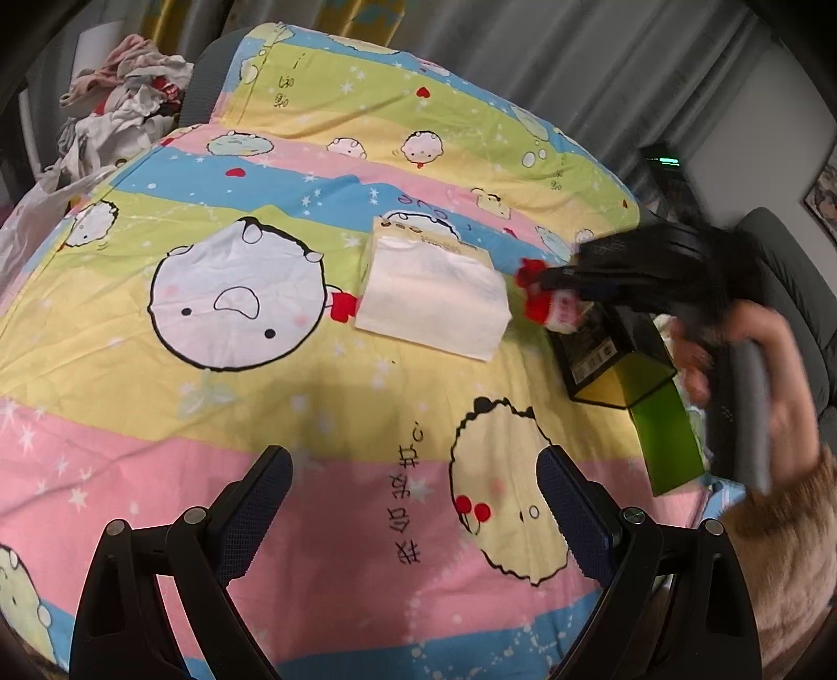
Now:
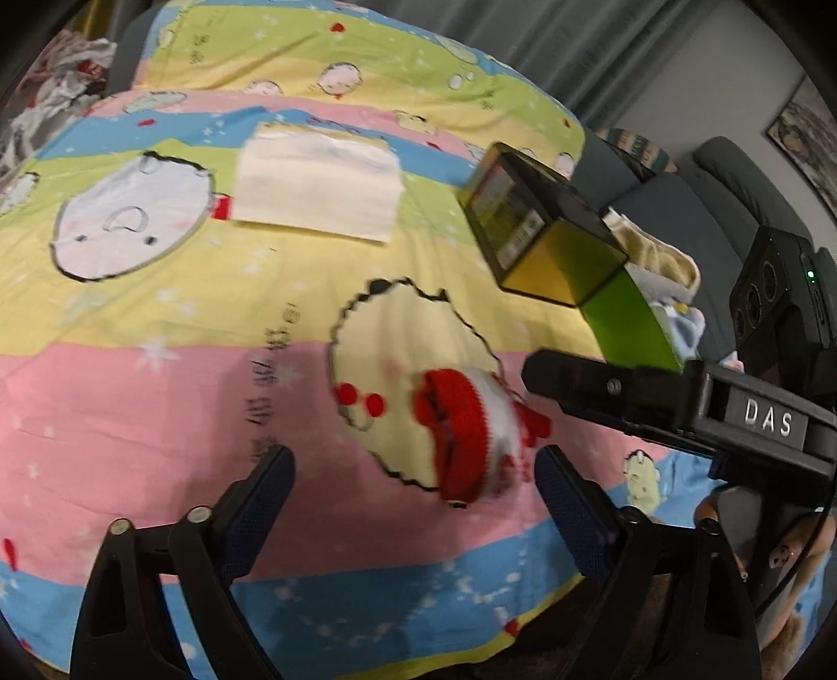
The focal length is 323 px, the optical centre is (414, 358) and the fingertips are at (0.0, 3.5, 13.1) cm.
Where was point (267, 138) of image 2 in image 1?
[391, 248]
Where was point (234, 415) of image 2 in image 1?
[378, 522]
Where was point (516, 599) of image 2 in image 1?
[560, 650]
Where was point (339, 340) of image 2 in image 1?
[455, 458]
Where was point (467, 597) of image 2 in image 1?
[535, 649]
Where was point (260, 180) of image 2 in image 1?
[389, 298]
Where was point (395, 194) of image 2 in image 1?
[504, 322]
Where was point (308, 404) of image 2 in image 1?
[436, 514]
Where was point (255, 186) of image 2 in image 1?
[383, 303]
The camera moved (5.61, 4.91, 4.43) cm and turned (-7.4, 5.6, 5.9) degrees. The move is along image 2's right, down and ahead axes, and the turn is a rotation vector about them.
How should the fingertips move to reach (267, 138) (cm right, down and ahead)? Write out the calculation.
In image 1: (391, 248)
Lens distortion: too large to triangulate
Depth ≈ 16.9 cm
Right of the camera ≈ -10.3 cm
Down from the camera ≈ -15.3 cm
Offset = (right, down, depth) − fingertips = (-10.3, -15.3, 16.9) − (0.0, 3.5, 13.1) = (-10.3, -18.8, 3.8) cm
Between the fingers? no
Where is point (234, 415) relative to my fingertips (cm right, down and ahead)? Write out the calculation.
In image 1: (378, 522)
Lens distortion: too large to triangulate
Depth ≈ 13.4 cm
Right of the camera ≈ -8.5 cm
Down from the camera ≈ 2.7 cm
Offset = (right, down, depth) − fingertips = (-8.5, 2.7, 13.4) − (0.0, 3.5, 13.1) = (-8.5, -0.8, 0.3) cm
Between the fingers? no
